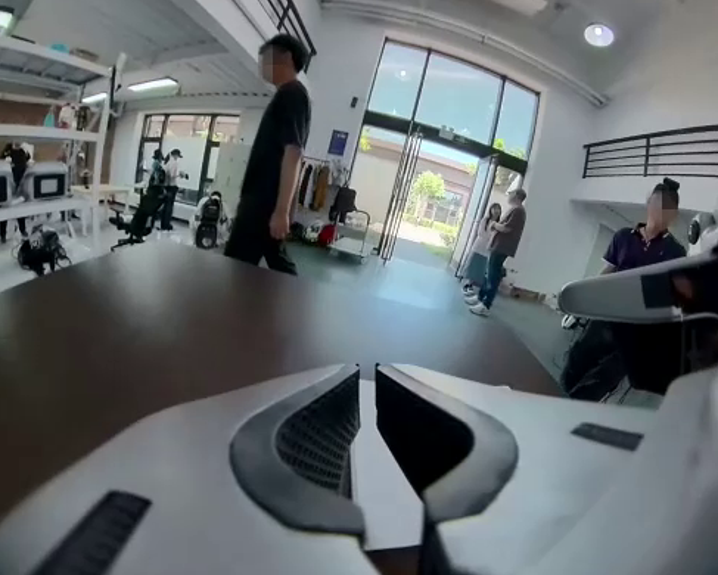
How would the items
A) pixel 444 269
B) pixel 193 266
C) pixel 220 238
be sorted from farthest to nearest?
pixel 444 269, pixel 220 238, pixel 193 266

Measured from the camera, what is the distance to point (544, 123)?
2.735m

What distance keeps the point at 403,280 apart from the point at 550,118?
4382 mm

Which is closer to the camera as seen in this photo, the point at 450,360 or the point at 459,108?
the point at 450,360

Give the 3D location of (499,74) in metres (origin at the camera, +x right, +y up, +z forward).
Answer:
(2.740, 4.088, 2.677)

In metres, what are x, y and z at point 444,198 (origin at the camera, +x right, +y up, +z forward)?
(1.641, 1.689, 3.840)

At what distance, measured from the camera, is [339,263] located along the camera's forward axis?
129.11 inches

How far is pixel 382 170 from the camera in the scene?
3.649 meters

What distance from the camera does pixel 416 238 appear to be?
419.0 centimetres

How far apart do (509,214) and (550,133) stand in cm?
291.3

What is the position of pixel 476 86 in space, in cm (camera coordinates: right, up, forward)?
(224.7, 378.1, 287.1)

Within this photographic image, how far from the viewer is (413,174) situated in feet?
11.963

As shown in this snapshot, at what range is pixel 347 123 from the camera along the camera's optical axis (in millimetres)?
3141

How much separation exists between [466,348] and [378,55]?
15.494ft

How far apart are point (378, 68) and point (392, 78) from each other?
0.332 metres

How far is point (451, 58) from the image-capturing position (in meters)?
2.676

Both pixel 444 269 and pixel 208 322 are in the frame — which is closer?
pixel 208 322

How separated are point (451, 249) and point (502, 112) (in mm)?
2953

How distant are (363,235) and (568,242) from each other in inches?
171.09

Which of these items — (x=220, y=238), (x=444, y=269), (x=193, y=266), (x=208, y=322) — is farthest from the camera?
(x=444, y=269)

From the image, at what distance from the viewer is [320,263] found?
3.105 metres

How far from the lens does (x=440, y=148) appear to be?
11.341 feet

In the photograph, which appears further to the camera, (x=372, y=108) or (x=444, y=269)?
(x=444, y=269)
